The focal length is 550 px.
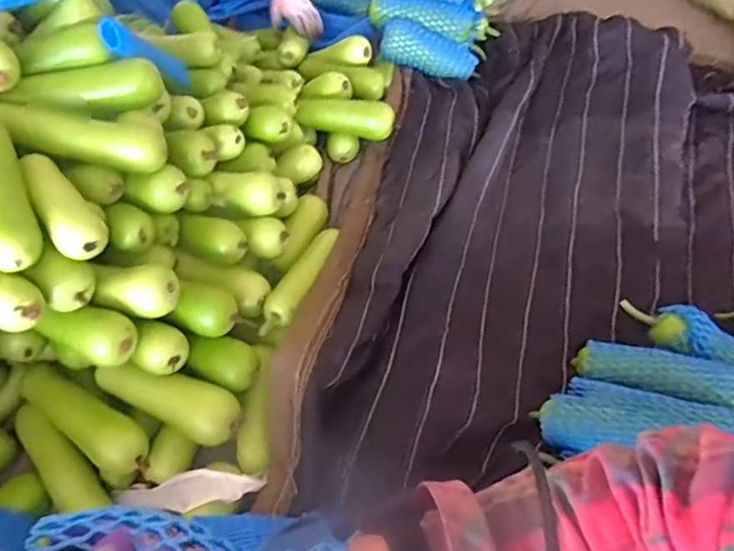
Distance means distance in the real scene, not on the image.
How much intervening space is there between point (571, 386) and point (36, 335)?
2.532 ft

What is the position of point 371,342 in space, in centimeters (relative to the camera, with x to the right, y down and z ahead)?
(0.4, 10.2, 84.1)

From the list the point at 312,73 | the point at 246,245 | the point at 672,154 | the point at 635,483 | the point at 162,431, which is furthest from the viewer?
the point at 312,73

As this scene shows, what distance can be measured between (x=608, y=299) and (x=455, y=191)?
318mm

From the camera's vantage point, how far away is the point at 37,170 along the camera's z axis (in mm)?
711

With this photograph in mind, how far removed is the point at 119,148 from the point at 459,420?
0.62 metres

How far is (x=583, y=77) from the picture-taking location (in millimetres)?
1213

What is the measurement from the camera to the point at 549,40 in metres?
1.28

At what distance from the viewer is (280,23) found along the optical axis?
1268 mm

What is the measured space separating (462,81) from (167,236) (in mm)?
719

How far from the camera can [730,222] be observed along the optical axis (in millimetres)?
1000

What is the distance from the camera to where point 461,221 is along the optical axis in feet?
3.34

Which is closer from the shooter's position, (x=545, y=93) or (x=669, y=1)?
(x=545, y=93)

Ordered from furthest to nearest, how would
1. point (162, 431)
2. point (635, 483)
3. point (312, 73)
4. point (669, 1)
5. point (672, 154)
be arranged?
point (669, 1), point (312, 73), point (672, 154), point (162, 431), point (635, 483)

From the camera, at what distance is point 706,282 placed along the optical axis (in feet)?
3.17

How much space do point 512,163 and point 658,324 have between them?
0.40 meters

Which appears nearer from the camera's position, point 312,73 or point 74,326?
point 74,326

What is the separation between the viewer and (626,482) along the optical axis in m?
0.28

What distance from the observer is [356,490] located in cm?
74.8

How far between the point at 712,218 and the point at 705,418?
424mm

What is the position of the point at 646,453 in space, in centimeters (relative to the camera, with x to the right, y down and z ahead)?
(13.5, 8.7, 28.3)

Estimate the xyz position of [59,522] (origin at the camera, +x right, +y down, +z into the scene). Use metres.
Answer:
(-0.178, 0.142, 0.306)

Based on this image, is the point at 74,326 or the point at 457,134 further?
the point at 457,134
